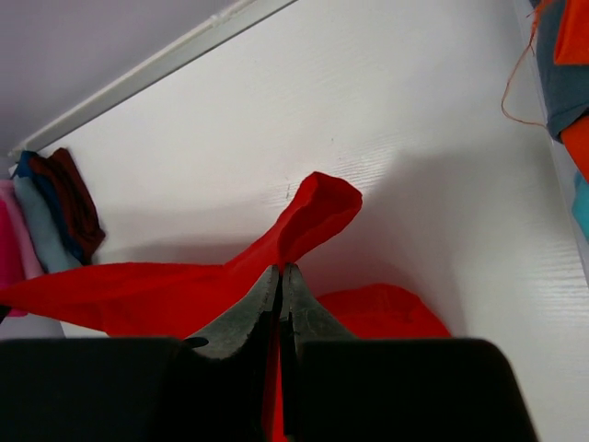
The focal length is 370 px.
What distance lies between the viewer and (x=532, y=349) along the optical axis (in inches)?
12.98

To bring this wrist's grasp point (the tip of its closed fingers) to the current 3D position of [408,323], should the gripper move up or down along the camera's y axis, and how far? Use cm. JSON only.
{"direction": "down", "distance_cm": 8.1}

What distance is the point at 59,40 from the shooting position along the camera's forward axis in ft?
1.27

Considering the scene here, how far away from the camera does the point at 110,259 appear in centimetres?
63.1

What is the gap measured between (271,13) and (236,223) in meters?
0.25

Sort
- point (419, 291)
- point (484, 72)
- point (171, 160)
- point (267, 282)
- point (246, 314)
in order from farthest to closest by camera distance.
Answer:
point (171, 160) → point (419, 291) → point (484, 72) → point (267, 282) → point (246, 314)

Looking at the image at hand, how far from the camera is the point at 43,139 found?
0.65 m

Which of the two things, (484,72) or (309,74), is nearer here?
(484,72)

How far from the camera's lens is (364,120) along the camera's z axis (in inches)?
14.28

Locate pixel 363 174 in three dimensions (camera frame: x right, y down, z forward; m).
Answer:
(0.069, -0.051, 0.375)

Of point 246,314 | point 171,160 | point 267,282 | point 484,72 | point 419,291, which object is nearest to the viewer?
point 246,314

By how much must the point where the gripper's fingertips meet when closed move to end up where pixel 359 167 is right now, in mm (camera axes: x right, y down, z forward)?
(70, -78, 227)

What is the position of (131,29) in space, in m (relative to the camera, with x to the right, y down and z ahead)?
(-0.185, -0.217, 0.403)

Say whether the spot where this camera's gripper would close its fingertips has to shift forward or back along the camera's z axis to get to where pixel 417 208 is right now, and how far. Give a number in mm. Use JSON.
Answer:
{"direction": "forward", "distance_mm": 206}

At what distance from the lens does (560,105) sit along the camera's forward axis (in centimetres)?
16.9

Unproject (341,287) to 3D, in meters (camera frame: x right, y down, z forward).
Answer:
(0.052, 0.073, 0.415)

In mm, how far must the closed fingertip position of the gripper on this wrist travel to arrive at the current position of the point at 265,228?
303

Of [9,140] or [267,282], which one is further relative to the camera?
[9,140]

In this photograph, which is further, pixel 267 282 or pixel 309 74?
pixel 309 74

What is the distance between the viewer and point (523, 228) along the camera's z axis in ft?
1.03

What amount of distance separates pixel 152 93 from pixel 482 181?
0.43m

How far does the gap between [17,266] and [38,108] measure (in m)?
0.25

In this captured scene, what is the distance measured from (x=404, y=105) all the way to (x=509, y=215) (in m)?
0.14

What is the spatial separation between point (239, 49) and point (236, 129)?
0.09m

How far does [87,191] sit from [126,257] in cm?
13.3

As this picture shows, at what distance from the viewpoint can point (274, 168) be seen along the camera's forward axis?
1.400 ft

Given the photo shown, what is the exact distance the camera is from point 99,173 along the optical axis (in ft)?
1.95
